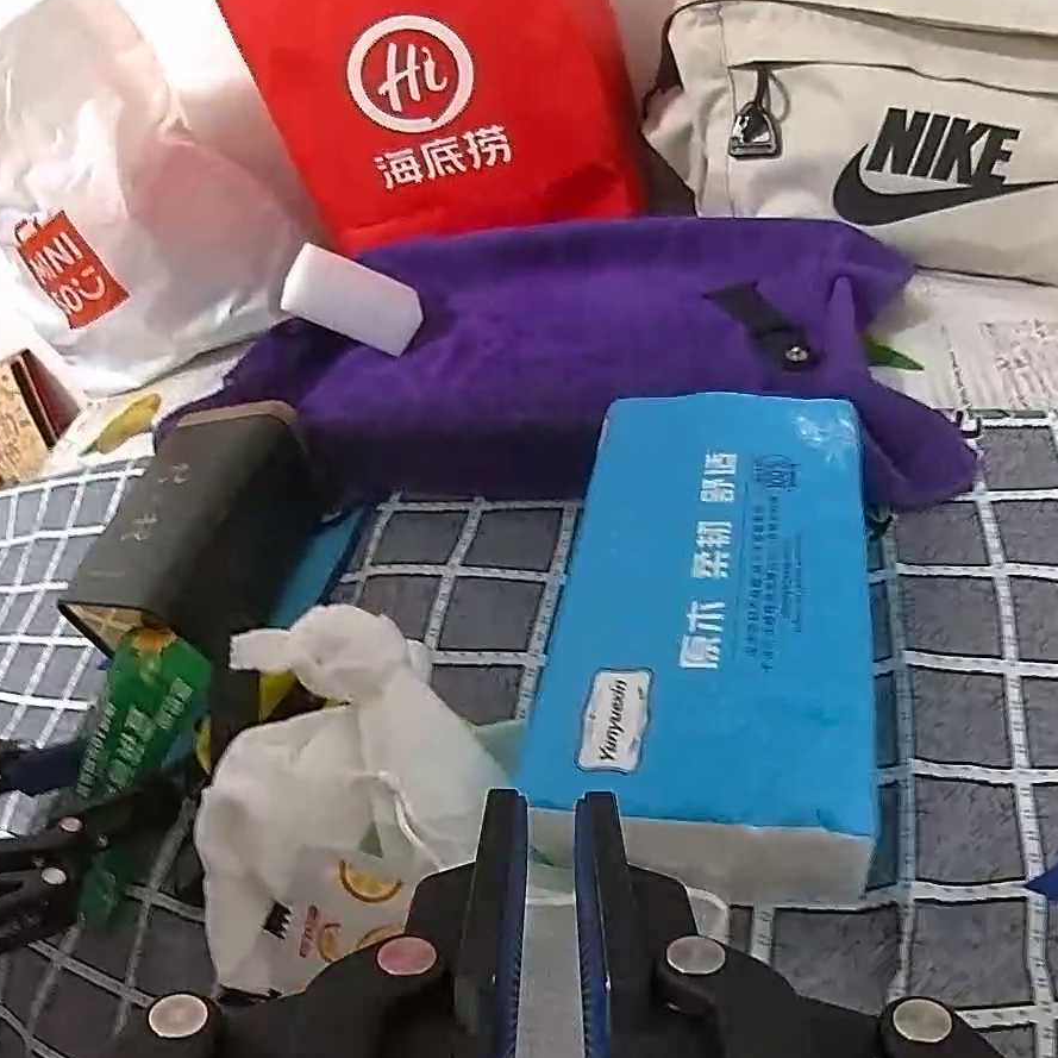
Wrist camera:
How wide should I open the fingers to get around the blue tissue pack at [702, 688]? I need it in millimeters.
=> about 84 millimeters
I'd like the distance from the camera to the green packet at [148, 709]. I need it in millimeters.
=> about 244 millimeters
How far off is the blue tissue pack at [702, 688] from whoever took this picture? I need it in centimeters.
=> about 17.3 centimeters
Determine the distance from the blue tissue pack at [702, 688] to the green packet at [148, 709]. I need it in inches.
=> about 7.9 inches
